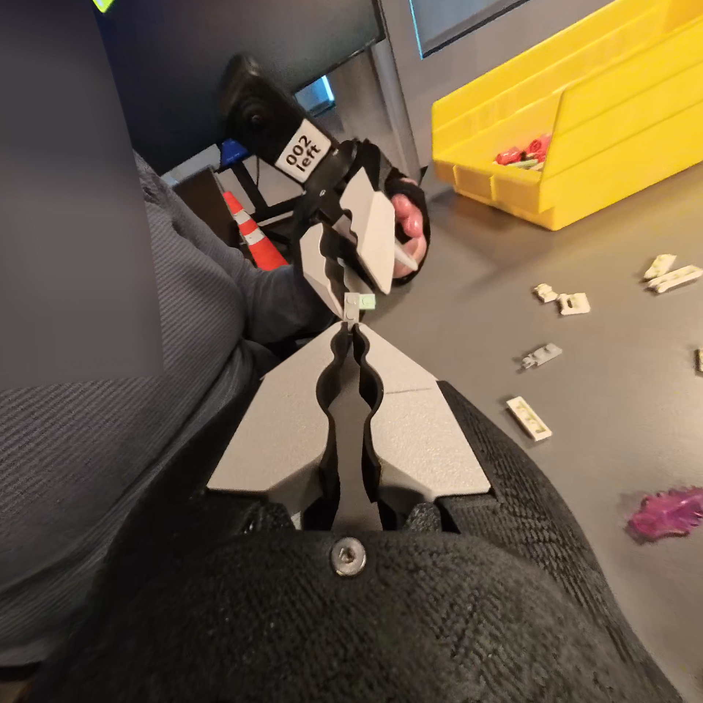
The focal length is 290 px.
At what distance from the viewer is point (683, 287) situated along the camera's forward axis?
17.0 centimetres

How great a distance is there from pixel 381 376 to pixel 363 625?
6.4 centimetres

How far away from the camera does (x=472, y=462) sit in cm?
7.0

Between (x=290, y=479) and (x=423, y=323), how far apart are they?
19.6cm

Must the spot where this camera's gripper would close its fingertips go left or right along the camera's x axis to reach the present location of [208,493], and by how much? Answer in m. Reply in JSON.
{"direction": "left", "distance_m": 0.031}

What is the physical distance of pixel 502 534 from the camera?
57 mm

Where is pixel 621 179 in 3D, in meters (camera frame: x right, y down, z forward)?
(0.210, -0.134, 0.230)

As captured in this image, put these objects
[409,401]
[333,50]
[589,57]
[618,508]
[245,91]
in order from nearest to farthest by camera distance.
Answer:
[409,401] < [618,508] < [245,91] < [589,57] < [333,50]

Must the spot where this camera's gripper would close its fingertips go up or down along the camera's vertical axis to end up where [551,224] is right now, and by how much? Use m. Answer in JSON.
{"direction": "up", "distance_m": 0.092}

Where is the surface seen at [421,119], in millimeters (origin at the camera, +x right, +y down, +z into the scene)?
(571, -1882, 2390)

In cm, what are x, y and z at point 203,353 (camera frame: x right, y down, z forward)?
(-12.1, 0.1, 24.1)

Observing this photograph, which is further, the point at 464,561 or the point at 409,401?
the point at 409,401

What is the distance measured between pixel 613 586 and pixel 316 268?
0.651ft

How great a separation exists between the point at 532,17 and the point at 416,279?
2799mm

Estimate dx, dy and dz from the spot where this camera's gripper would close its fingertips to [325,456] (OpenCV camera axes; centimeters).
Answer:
(-0.6, 3.9, -8.1)

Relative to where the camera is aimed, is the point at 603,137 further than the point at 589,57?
No

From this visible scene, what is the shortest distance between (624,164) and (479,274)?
0.124 meters

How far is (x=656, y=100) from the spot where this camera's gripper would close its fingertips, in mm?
258

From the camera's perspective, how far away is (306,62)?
120.0 centimetres

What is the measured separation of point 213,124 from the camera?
1425 millimetres

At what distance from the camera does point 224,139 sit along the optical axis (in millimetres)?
1500

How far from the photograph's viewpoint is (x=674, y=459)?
120 mm

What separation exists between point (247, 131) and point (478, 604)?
260 mm

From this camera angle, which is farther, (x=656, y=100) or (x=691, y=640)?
(x=656, y=100)

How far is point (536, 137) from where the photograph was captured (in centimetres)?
36.8

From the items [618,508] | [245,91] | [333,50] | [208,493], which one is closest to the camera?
[208,493]

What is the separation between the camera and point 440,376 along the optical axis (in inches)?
7.79
